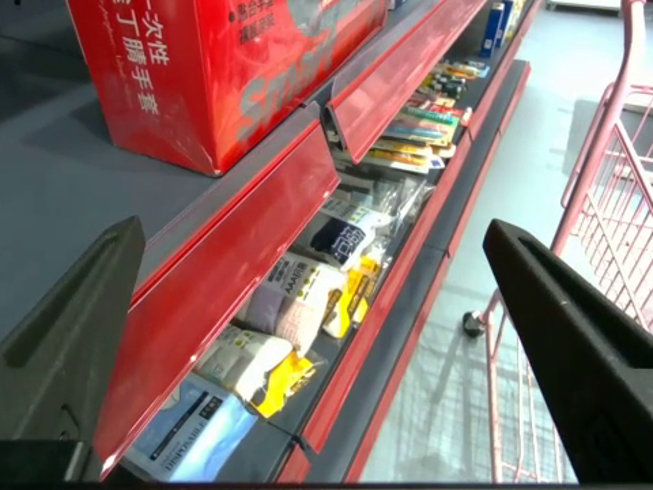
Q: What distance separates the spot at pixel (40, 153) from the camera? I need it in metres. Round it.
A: 0.21 m
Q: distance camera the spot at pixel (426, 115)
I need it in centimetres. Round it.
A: 111 cm
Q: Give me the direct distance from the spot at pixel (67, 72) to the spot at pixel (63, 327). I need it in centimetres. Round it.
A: 27 cm
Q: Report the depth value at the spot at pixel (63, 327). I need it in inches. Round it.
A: 3 in
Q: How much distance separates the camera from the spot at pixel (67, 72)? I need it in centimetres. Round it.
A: 28 cm
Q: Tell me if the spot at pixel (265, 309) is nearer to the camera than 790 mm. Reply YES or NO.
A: YES
